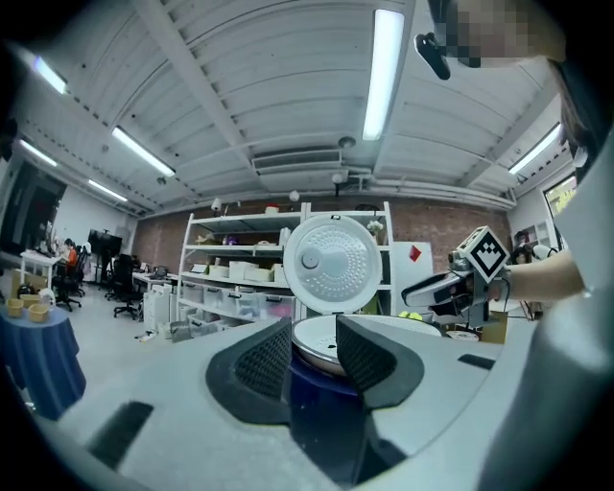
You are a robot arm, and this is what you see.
Prompt: i need the depth for the spot at pixel (x=308, y=183)
[feet] A rough figure will do. Return JSON.
Response: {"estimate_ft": 7}

Prompt: i need the depth for the spot at pixel (x=411, y=197)
[feet] A rough figure will do. Return JSON.
Response: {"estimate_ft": 7}

Prompt: i need the depth for the spot at pixel (x=298, y=112)
[feet] A rough figure will do. Return JSON.
Response: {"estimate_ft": 4}

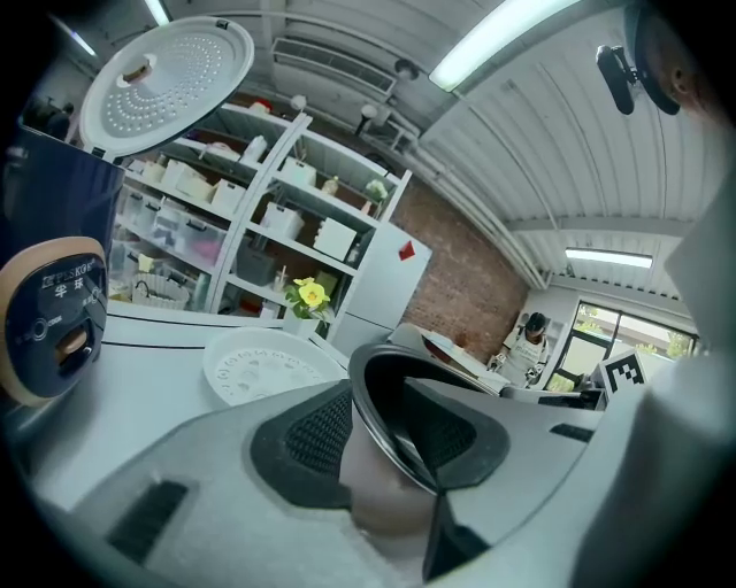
Prompt: i need the depth for the spot at pixel (x=332, y=315)
[feet] A rough figure will do. Return JSON.
Response: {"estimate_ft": 5}

Prompt: i need the depth for the spot at pixel (x=252, y=310)
[feet] A rough figure will do. Return JSON.
Response: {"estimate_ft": 5}

Prompt: i need the depth for the spot at pixel (x=497, y=219)
[feet] A rough figure will do. Return JSON.
Response: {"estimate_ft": 6}

